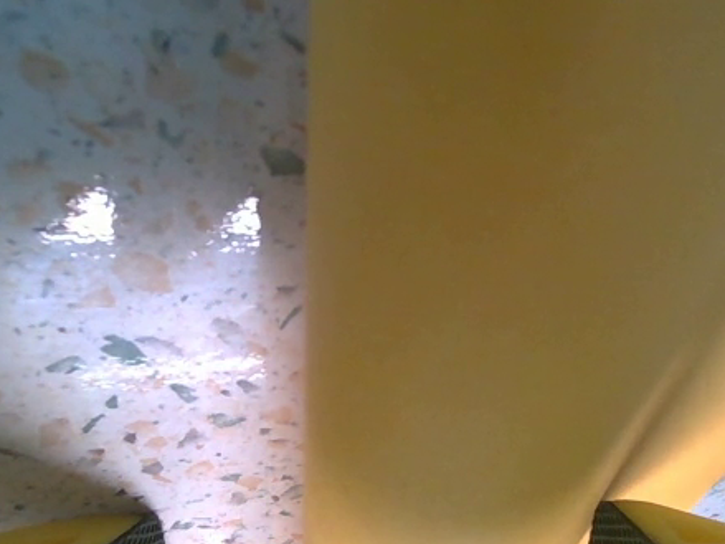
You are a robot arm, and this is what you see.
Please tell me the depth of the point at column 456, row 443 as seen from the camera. 83 mm
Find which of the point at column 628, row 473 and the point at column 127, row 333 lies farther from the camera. The point at column 628, row 473
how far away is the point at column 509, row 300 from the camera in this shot 70 mm
